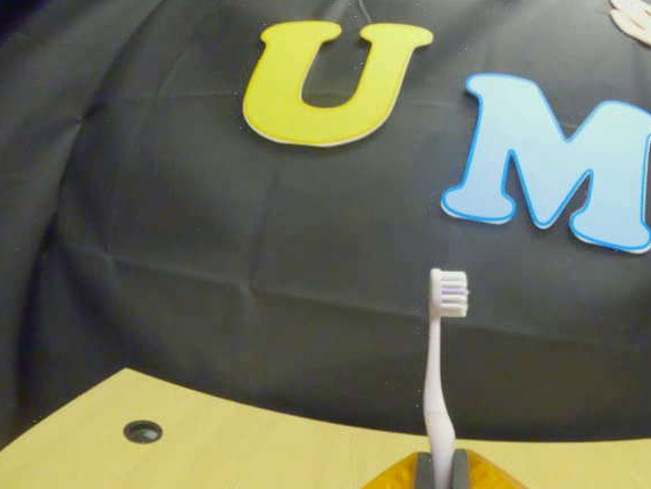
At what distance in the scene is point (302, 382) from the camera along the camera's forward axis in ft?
1.970

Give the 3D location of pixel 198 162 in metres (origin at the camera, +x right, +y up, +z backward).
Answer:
(-0.247, 0.179, -0.647)

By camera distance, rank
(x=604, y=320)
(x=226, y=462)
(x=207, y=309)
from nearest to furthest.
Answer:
(x=226, y=462) < (x=604, y=320) < (x=207, y=309)

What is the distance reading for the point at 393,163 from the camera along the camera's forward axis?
568mm

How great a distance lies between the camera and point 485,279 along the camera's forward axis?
53.2cm

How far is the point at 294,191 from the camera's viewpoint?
60.5 cm

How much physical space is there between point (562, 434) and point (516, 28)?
907 mm

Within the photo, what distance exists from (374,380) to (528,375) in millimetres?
270

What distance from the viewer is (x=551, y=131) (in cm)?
50.7

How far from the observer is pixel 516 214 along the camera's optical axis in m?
0.521

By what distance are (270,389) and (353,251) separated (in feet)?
1.053

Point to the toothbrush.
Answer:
[434,383]

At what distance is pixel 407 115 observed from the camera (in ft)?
1.850

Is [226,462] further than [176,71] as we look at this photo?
No

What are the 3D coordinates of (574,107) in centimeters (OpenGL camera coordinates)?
(41.1, 30.6, -50.0)

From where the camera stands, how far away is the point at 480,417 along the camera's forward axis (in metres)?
0.523

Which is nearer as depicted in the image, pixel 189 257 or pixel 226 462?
pixel 226 462

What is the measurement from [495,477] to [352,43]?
2.343ft
